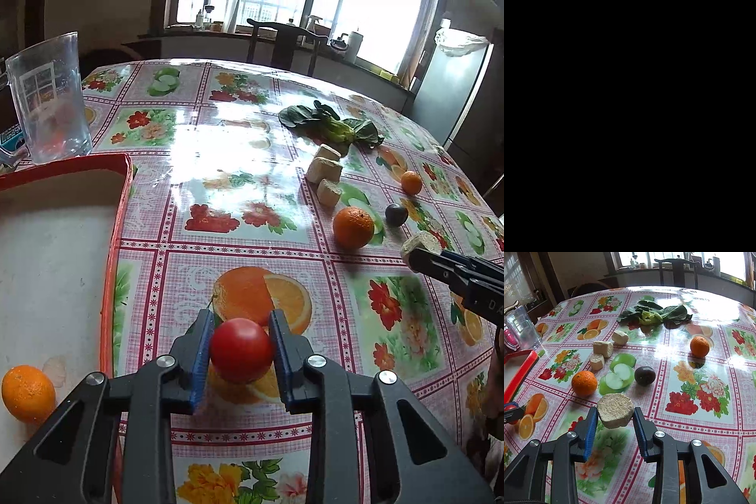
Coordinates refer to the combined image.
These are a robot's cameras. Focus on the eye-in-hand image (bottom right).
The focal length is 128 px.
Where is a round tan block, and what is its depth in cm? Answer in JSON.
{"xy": [615, 413], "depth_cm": 10.8}
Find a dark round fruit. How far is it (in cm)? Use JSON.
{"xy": [644, 375], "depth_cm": 15.7}
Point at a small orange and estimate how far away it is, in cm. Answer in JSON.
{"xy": [699, 346], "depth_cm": 16.2}
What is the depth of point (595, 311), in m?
0.356
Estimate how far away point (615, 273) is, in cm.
116.0
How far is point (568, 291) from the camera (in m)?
1.511
